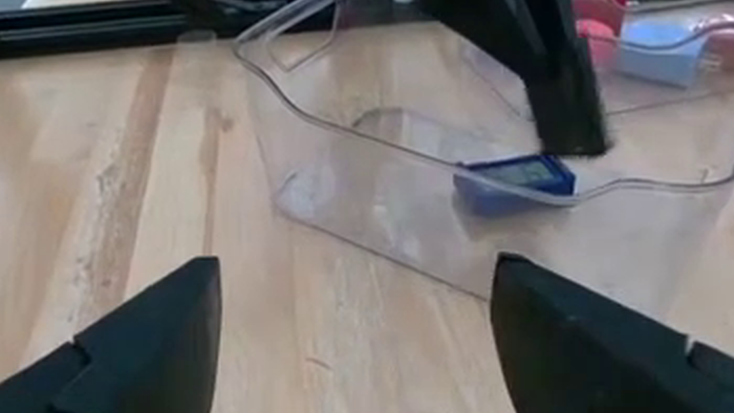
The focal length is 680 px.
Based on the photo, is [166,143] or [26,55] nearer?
[166,143]

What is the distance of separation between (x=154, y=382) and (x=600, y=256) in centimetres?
29.9

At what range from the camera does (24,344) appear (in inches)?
13.05

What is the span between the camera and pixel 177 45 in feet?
1.984

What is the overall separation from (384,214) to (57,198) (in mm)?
221

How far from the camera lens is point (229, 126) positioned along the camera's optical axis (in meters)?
0.493

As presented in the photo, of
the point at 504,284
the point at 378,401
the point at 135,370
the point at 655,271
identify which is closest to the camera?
the point at 135,370

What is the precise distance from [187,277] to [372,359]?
0.805ft

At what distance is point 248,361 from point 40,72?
1.262ft

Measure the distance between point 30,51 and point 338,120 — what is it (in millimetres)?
317

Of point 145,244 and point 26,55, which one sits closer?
point 145,244

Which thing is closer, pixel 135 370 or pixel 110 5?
pixel 135 370

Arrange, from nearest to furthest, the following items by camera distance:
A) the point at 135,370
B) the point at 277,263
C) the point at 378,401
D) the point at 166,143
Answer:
the point at 135,370 → the point at 378,401 → the point at 277,263 → the point at 166,143

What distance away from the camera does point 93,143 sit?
1.564 ft

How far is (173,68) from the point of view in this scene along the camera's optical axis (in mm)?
567

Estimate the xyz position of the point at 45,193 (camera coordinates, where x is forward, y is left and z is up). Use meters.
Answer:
(0.430, 0.215, 0.008)

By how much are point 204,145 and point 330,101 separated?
105mm

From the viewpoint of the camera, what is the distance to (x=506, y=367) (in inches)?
4.06

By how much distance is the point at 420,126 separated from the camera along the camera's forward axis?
0.491 meters

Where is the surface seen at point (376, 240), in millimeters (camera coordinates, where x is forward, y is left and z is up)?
(382, -4, -18)

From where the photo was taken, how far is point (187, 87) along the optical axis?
540mm

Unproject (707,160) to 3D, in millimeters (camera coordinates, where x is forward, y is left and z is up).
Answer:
(457, -215, 31)

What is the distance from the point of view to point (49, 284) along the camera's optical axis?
0.365 meters
